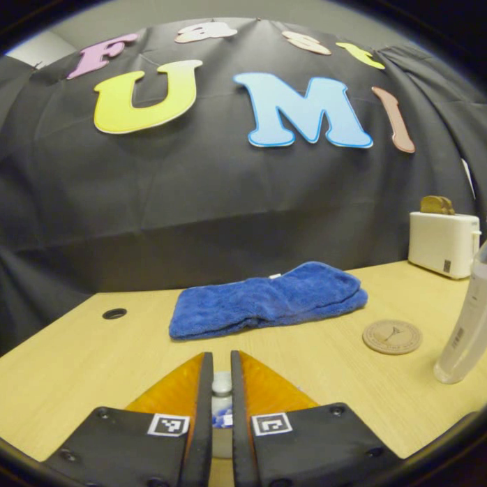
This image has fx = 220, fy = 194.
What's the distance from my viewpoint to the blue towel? approximately 15.6 inches
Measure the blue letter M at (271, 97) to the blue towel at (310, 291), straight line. approximately 23.8 inches
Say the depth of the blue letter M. approximately 18.7 inches
